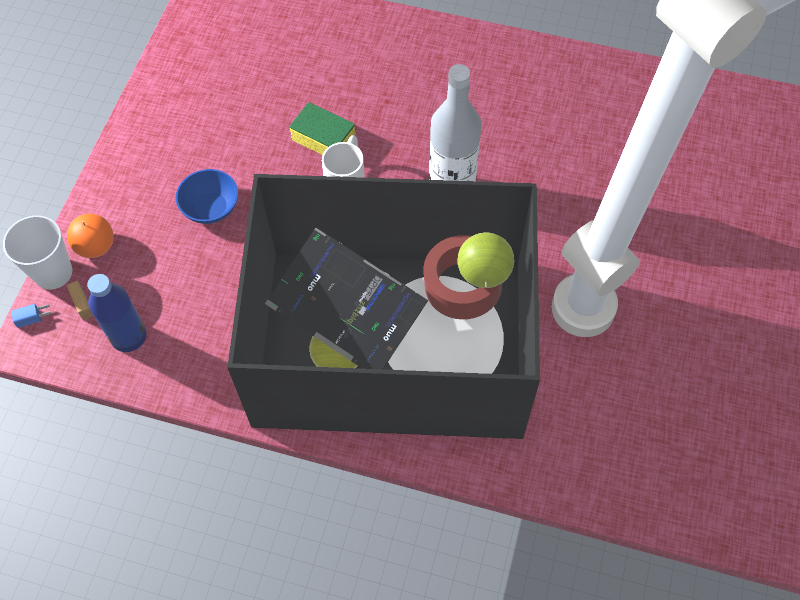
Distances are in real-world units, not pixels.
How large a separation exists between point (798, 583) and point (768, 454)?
0.604 ft

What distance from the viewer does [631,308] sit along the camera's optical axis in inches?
61.98

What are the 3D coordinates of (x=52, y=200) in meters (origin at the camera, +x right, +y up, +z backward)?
(-0.882, 0.252, -2.562)

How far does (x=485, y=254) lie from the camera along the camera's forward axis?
1361 mm

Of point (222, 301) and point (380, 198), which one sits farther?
point (222, 301)

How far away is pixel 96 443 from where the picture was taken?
2260mm

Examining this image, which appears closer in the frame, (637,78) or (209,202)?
(209,202)

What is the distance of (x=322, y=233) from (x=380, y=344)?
17.6cm

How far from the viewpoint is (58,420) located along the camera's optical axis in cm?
228.6

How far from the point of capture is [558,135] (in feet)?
5.674

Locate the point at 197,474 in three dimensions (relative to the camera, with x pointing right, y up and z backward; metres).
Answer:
(-0.446, -0.384, -2.224)

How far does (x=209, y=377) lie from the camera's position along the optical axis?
152.7 centimetres

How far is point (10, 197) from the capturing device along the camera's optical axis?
2567 millimetres

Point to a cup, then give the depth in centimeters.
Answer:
(36, 246), 159.2 centimeters

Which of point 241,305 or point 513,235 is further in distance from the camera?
point 513,235

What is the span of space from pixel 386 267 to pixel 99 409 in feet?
3.286

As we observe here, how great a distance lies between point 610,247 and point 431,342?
293 mm

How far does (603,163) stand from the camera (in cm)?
170.2

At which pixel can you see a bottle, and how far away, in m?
(455, 132), 1.483 m
